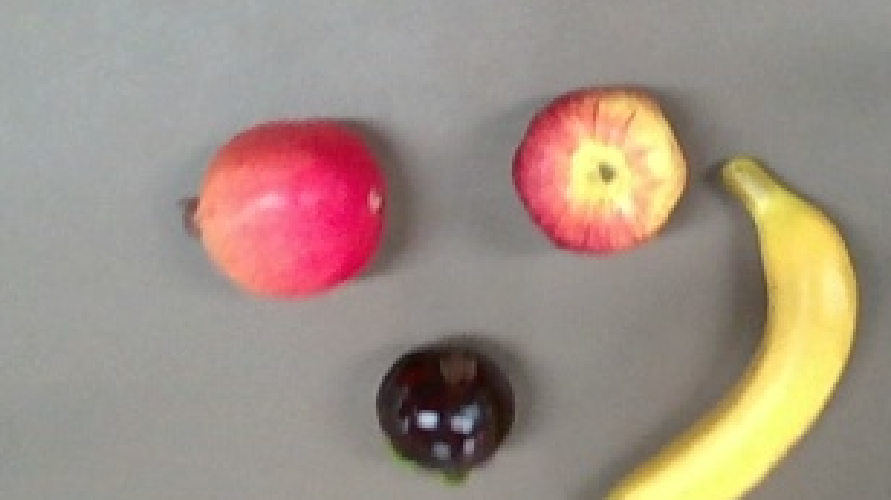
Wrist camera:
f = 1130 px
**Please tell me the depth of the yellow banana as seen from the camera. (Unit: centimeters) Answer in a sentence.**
In camera coordinates, the yellow banana has a depth of 49.9 centimeters.

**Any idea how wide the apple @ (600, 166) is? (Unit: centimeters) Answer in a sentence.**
Edge to edge, the apple @ (600, 166) spans 6.6 centimeters.

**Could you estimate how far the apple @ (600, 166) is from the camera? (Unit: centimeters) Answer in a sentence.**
The apple @ (600, 166) appears at a camera distance of 45.0 centimeters.

